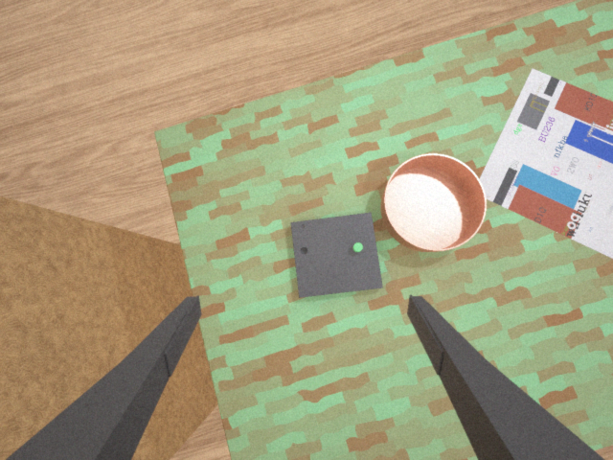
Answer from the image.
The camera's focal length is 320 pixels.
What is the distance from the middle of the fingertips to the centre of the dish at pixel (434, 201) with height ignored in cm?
18.5 centimeters

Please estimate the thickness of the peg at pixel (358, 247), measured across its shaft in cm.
1.1 centimeters

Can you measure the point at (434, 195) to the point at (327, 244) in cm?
16.4 centimeters

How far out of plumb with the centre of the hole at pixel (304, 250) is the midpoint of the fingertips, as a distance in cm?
5.5 centimeters

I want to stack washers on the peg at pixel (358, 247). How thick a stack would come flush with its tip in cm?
1.2 centimeters

